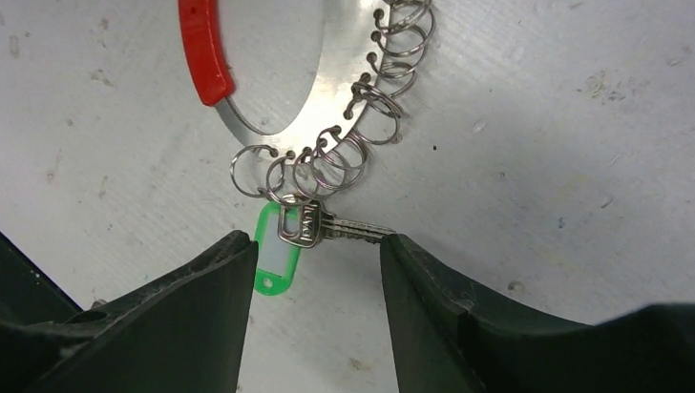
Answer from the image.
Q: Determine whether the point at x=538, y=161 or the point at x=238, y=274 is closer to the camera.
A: point at x=238, y=274
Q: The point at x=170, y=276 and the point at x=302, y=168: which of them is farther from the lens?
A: point at x=302, y=168
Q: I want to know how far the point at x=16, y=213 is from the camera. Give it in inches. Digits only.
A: 9
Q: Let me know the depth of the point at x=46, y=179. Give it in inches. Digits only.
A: 9
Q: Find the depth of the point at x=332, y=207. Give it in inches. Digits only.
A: 7
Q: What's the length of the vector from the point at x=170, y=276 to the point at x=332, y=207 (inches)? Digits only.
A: 4
